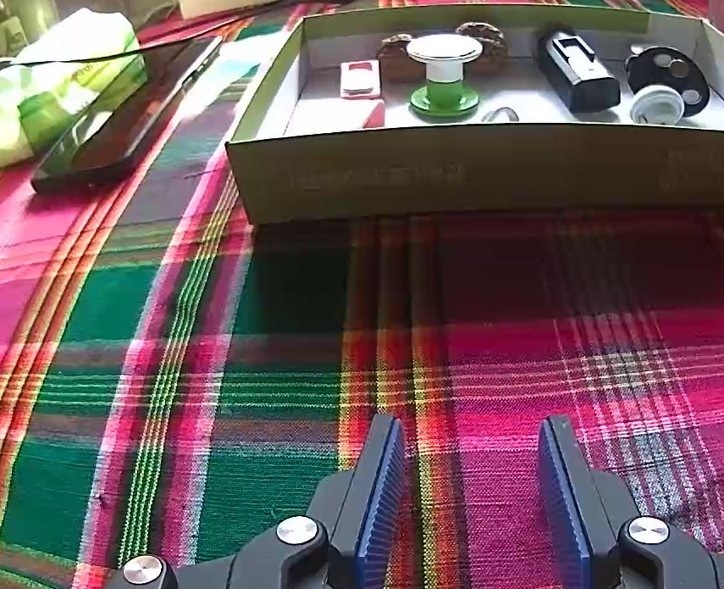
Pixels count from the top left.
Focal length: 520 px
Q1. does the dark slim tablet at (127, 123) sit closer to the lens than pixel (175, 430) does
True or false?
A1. false

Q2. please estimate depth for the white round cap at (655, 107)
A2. 190mm

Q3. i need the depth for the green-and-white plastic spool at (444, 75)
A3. 216mm

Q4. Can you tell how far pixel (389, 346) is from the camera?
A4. 149mm

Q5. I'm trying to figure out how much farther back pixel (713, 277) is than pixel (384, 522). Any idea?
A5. 56mm

